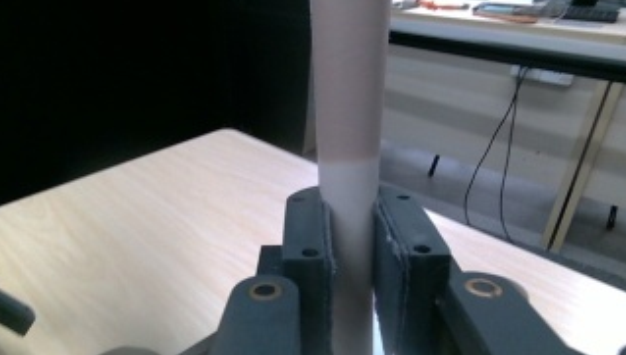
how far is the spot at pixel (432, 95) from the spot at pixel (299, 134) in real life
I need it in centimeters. Roughly 51.7 cm
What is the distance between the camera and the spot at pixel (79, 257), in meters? Roughly 0.469 m
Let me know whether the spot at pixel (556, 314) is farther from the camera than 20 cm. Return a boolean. True
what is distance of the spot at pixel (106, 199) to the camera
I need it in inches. Roughly 22.8 in
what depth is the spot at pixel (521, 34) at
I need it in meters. Roughly 1.197 m
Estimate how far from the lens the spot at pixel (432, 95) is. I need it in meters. Roughly 1.584 m
